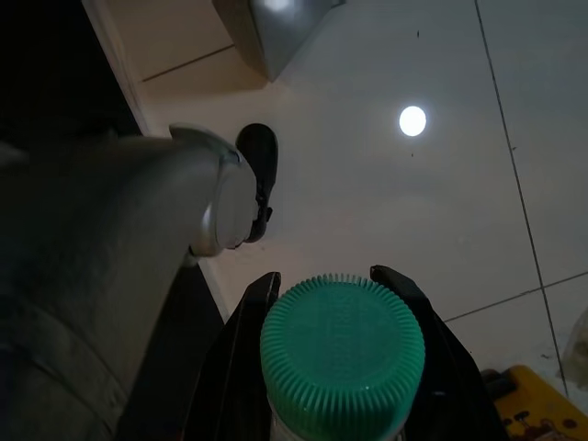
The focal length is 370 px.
The camera's distance to the ribbed green cap at (342, 345) comes out to 67 millimetres.
The spot at (306, 99) lies at roughly 594 millimetres from the camera.
In this image, the depth of the spot at (407, 301) is roughly 84 millimetres.
The estimated depth of the spot at (327, 284) from the camera is 78 millimetres.
